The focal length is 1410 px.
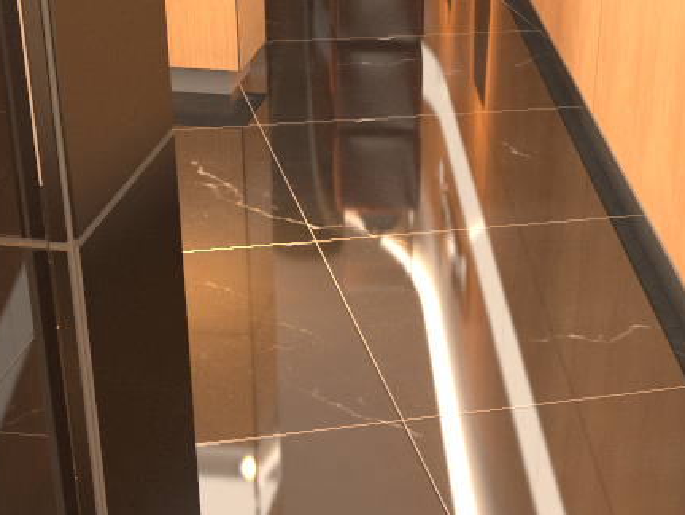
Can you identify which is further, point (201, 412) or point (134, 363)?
point (201, 412)

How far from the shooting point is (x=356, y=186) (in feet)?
14.2

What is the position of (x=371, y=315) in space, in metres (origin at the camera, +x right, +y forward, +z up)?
(0.07, 3.53, -0.15)

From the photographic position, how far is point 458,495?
9.15 feet

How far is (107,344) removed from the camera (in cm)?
172

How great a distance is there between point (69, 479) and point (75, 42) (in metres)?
0.50

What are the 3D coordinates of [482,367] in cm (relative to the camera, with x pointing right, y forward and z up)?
(33, 328, -26)

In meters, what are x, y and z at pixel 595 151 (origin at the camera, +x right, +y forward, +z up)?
(0.83, 4.63, 0.35)

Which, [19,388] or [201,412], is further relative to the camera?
[201,412]

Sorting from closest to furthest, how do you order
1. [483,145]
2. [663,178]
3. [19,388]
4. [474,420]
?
1. [19,388]
2. [474,420]
3. [663,178]
4. [483,145]

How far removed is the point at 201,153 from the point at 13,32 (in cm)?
315

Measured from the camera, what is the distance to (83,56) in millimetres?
1590

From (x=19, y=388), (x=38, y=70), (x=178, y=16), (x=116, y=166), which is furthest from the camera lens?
(x=178, y=16)

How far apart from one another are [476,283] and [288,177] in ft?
3.04

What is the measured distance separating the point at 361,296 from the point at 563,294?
1.72 ft

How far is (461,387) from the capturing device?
3.20 meters

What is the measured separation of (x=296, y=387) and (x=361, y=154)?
1.53 metres

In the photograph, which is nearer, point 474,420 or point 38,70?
point 38,70

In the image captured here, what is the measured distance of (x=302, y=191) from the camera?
14.1ft

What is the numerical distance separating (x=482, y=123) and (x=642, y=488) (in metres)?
2.29

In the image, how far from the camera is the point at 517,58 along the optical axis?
561cm

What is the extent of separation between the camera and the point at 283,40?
5799mm

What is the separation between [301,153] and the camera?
4599 millimetres
